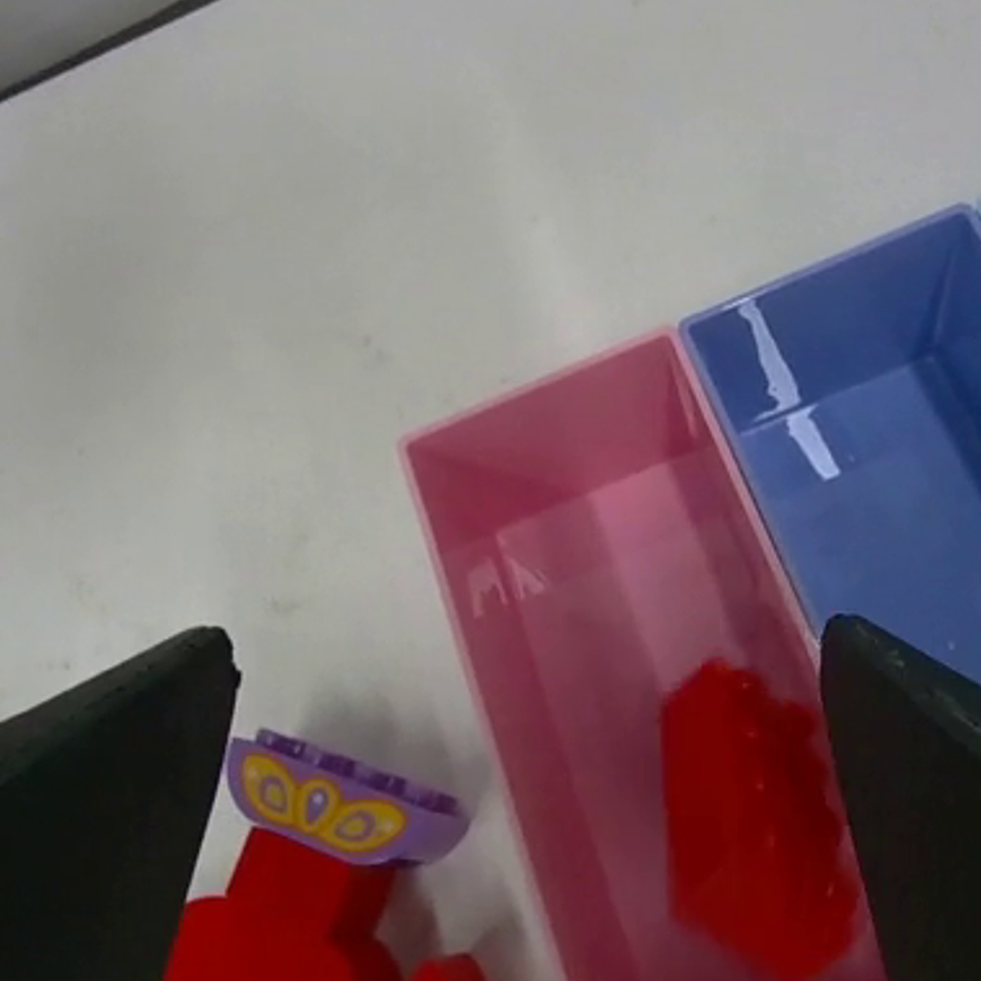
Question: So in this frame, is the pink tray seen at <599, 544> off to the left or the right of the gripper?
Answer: right

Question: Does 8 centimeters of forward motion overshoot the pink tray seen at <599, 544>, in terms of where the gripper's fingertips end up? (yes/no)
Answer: no

